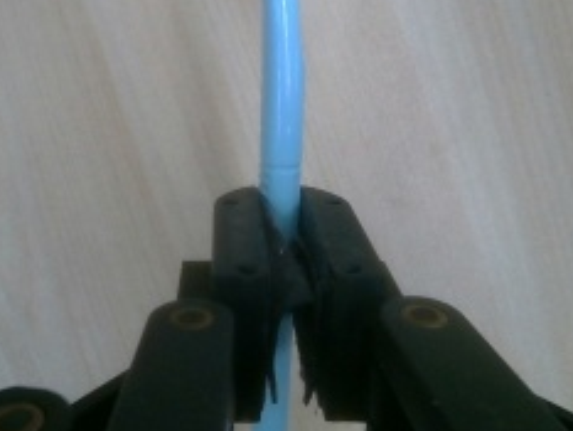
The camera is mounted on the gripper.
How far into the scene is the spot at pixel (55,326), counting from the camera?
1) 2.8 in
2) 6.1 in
2
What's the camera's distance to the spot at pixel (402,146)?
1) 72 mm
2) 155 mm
2
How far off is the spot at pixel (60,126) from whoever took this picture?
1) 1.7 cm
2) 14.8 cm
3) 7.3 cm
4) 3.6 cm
2
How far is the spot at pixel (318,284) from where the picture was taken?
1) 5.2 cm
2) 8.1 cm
2
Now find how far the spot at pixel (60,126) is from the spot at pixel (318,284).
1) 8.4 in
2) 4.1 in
2
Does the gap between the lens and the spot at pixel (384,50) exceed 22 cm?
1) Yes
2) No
2
